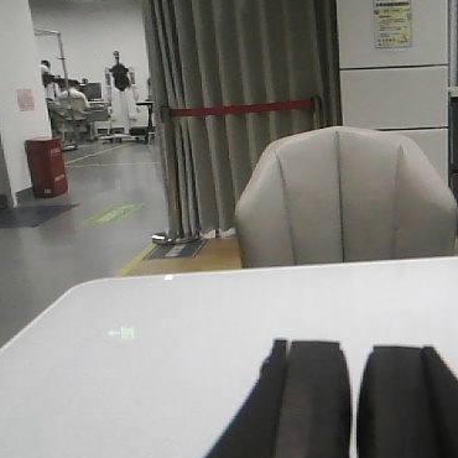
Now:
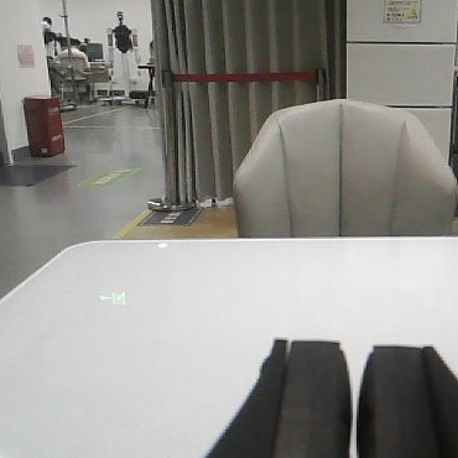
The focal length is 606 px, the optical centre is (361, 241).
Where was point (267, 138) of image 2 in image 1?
[266, 167]
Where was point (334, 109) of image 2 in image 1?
[330, 136]
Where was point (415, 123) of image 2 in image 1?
[411, 145]
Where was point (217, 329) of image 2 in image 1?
[224, 362]
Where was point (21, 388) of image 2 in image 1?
[32, 431]
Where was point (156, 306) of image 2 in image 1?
[163, 342]
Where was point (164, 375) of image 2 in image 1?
[173, 412]
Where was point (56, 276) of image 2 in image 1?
[63, 317]
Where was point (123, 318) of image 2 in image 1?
[130, 356]
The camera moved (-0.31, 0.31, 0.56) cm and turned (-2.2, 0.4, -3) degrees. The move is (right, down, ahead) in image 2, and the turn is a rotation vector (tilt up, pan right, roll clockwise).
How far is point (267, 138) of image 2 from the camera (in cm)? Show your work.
Same point in image 1: (266, 167)
Lens distortion: small
With the camera's turn undone = (266, 167) rotated by (2.2, -0.4, 3) degrees = (266, 138)
Parallax in x = 266 - 267 = -1 px, too small to triangulate
Depth ≈ 129.1 cm
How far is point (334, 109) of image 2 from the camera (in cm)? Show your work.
Same point in image 1: (330, 136)
Lens distortion: small
With the camera's turn undone = (330, 136) rotated by (2.2, -0.4, 3) degrees = (332, 110)
Parallax in x = 332 - 334 = -2 px, too small to triangulate
Depth ≈ 136.6 cm
